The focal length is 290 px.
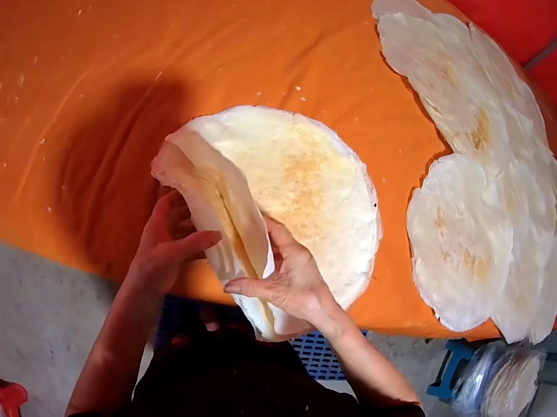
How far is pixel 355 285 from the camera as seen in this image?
1.543ft

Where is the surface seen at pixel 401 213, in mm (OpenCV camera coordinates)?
(249, 8, 537)

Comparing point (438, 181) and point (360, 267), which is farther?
point (438, 181)

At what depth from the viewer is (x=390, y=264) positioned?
0.505 metres

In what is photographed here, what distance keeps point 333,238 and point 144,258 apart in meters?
0.319

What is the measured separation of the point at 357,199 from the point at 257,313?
0.906 feet

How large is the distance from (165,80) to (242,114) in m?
0.166

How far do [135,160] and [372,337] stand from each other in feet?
4.819

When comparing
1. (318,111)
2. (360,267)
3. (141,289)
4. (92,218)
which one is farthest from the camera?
(318,111)

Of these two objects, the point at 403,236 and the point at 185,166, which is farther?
the point at 403,236

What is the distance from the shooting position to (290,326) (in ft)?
1.316

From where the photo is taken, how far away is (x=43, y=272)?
97.7 cm

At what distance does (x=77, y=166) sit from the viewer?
1.316ft

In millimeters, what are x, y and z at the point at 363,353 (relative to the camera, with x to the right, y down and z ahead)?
(103, 162, 288)

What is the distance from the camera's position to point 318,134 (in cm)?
50.8

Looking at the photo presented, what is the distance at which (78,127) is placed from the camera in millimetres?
414

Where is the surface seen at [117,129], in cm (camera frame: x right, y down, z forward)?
(-27.7, -14.3, 43.1)

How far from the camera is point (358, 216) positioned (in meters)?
0.495

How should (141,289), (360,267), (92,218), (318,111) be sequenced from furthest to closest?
(318,111)
(360,267)
(92,218)
(141,289)

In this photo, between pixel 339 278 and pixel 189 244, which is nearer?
pixel 189 244

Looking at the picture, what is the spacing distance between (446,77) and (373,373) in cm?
78.3

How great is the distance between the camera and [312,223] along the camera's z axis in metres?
0.473

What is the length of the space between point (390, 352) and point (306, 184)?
1.457m
